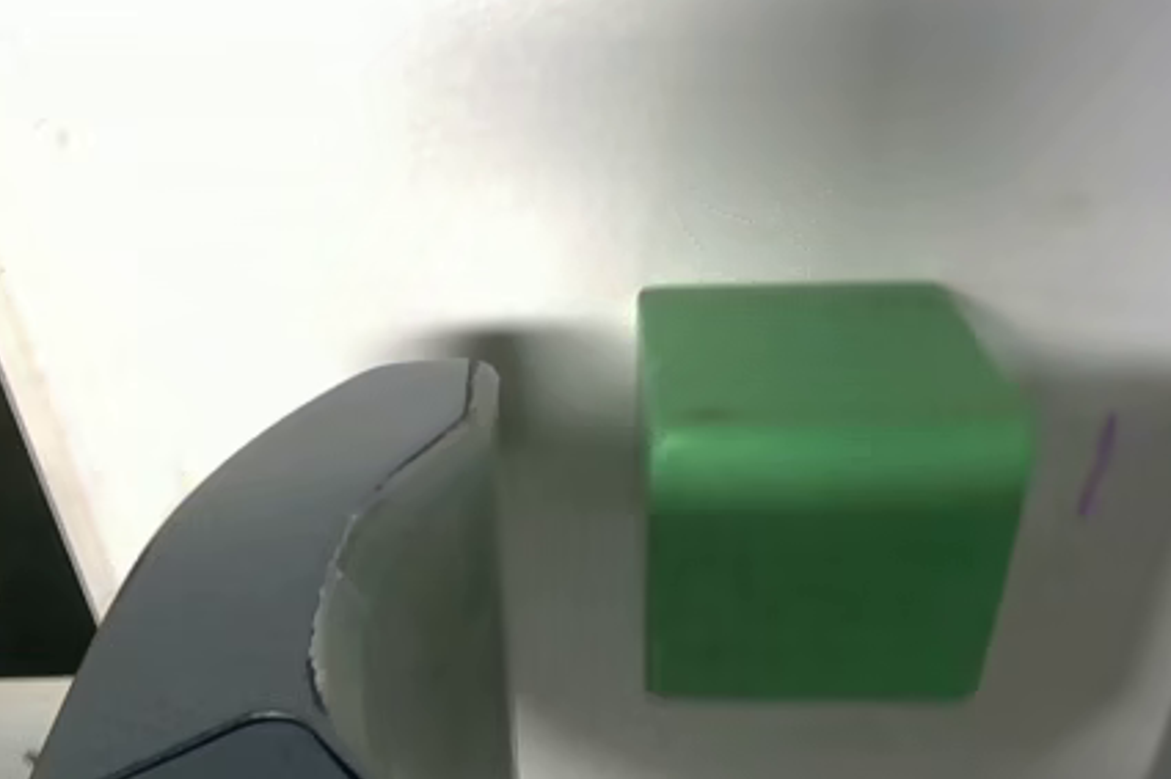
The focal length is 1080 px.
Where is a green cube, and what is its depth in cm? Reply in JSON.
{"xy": [836, 436], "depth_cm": 11.3}
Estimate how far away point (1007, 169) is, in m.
0.135
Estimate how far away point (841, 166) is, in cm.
13.7
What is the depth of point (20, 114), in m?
0.142
